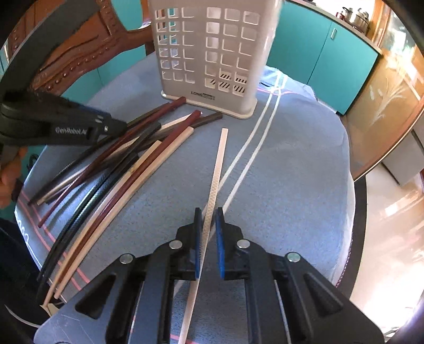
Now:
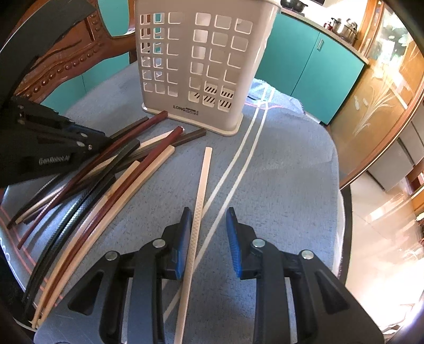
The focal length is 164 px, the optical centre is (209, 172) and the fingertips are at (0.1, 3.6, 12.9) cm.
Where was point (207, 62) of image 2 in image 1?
[221, 51]
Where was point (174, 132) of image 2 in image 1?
[192, 116]
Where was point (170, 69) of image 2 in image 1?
[187, 59]
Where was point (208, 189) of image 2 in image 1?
[224, 165]
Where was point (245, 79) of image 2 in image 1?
[256, 66]
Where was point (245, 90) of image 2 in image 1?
[256, 76]
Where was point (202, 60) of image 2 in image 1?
[216, 49]
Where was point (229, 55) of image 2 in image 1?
[240, 44]
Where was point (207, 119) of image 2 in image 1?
[223, 103]
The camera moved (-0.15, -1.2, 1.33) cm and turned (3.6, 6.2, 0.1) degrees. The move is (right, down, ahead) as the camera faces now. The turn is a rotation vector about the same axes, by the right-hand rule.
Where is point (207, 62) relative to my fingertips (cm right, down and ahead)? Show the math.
Match in image 1: (221, 51)
Lens distortion: too large to triangulate
Estimated depth ≈ 12.9 cm
Right of the camera ≈ -0.2 cm
Down from the camera ≈ -10.4 cm
Offset = (right, down, depth) − fingertips = (-0.2, -10.4, 12.9) − (0.1, 3.6, 12.9) = (-0.3, -14.0, 0.0) cm
Is that point where the fingertips would close? no
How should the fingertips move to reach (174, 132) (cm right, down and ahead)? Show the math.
Match in image 1: (192, 116)
Lens distortion: small
Without the rotation = (192, 116) rotated by (-3.6, -6.2, -0.1) degrees = (174, 126)
Parallax in y = 126 − 132 = -6 px, too small to triangulate
Estimated depth ≈ 16.8 cm
Right of the camera ≈ -3.7 cm
Down from the camera ≈ -4.2 cm
Offset = (right, down, depth) − fingertips = (-3.7, -4.2, 16.8) − (0.1, 3.6, 12.9) = (-3.8, -7.8, 3.9) cm
Is that point where the fingertips would close? no
